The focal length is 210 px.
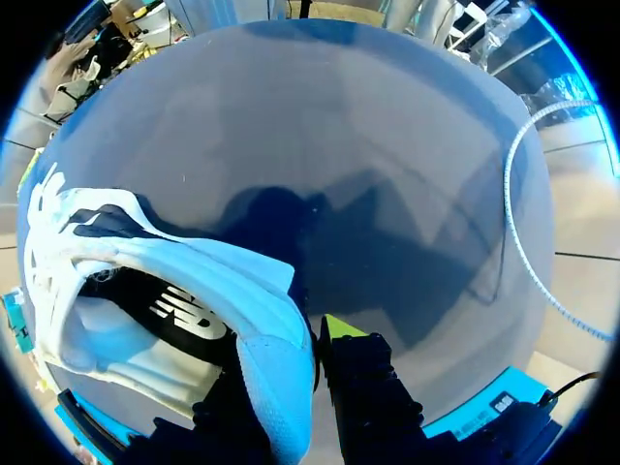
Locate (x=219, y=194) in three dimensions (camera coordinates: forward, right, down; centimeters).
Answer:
(15.6, -7.4, -3.6)

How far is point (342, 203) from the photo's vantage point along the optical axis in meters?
0.17

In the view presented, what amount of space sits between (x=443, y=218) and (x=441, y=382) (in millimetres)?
223

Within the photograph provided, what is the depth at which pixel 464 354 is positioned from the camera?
0.608 feet

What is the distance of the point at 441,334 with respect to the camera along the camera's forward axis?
17.9 cm

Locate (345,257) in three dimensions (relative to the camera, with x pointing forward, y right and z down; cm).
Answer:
(16.6, 3.0, 1.6)

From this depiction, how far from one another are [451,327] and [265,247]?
226 millimetres

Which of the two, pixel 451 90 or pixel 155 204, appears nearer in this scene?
pixel 155 204

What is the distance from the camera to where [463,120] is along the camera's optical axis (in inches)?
7.04

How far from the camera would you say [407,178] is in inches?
6.72

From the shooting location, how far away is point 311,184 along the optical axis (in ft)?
0.54

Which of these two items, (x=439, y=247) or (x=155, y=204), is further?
(x=439, y=247)

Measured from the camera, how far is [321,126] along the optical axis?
163mm

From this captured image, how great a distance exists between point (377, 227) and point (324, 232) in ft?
0.15

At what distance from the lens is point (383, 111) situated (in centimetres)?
16.8

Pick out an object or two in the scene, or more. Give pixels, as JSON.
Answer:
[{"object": "blue heel collar", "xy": [277, 388]}]

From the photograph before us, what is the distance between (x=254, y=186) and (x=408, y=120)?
0.556 feet
